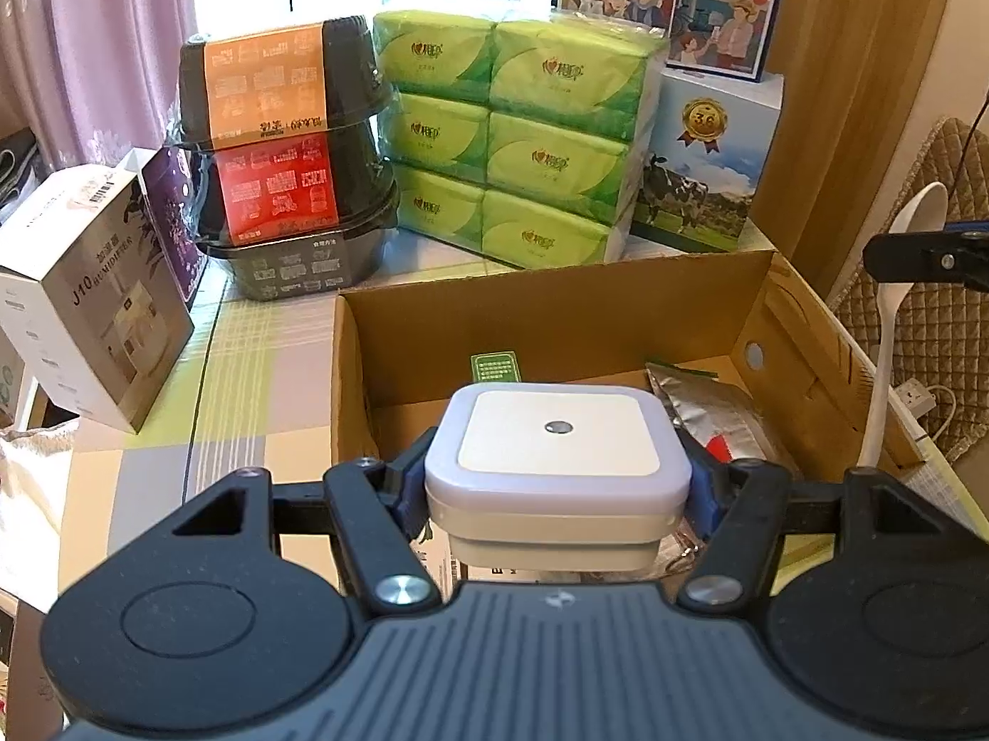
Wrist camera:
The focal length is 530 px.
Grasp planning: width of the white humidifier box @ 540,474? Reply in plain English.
5.6 centimeters, roughly.
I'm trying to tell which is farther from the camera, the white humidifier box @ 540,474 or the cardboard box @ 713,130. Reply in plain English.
The cardboard box, by depth.
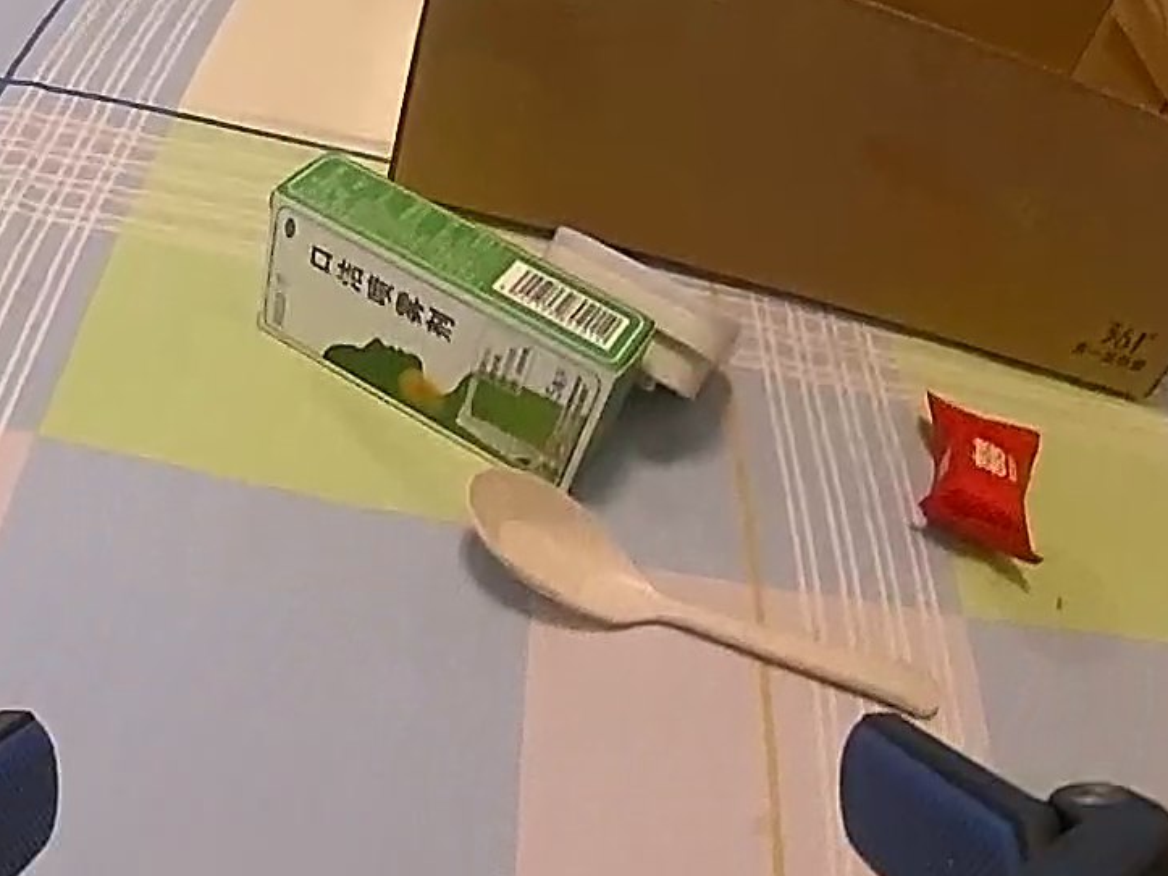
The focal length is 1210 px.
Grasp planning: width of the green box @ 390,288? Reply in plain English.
6.0 centimeters, roughly.
